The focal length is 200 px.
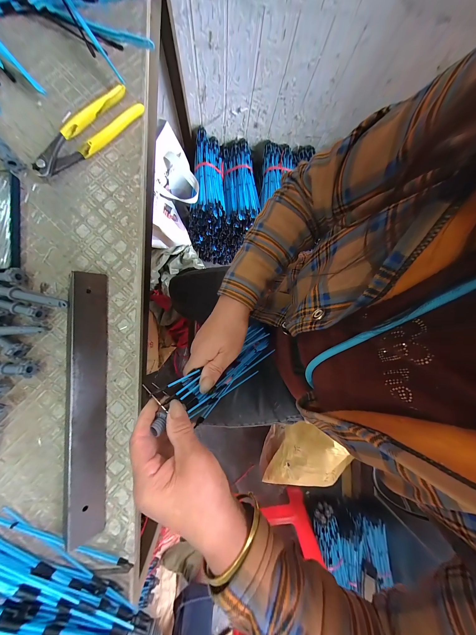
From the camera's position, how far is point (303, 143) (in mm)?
731

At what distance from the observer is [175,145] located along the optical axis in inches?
22.70

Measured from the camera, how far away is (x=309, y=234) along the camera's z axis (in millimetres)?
274

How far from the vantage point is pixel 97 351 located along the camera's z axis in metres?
0.258

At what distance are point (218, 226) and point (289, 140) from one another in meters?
0.383

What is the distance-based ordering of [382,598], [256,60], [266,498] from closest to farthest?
1. [382,598]
2. [256,60]
3. [266,498]

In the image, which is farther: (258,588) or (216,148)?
(216,148)

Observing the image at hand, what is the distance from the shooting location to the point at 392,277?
0.148 metres

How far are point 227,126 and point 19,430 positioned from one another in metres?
0.932

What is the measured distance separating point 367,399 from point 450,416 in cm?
5.2

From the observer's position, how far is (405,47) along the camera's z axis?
1.387 feet

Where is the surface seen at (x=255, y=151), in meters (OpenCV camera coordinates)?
(0.069, -0.633, 0.776)

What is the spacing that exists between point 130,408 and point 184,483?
0.141m

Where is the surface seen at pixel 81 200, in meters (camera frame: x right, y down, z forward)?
(-0.211, -0.158, 0.273)

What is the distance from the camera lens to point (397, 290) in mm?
152

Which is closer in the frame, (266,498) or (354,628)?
(354,628)

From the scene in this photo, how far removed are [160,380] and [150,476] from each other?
0.903m

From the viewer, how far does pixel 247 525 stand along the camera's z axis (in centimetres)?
17.5

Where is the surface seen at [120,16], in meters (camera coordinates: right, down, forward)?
(-0.172, -0.440, 0.297)

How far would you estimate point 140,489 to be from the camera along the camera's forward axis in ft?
0.526

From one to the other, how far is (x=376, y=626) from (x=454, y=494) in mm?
166

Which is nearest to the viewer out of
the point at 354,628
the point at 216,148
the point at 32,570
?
the point at 354,628

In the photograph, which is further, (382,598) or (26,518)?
(26,518)
